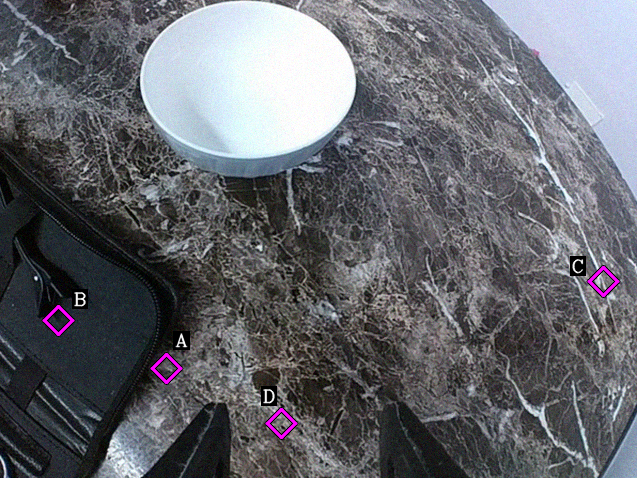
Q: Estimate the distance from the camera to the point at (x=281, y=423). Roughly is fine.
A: 19 centimetres
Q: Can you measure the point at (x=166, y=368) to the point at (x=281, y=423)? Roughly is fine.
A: 7 centimetres
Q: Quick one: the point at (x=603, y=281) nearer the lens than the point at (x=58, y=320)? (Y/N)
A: N
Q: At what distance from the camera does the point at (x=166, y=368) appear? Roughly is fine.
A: 19 centimetres
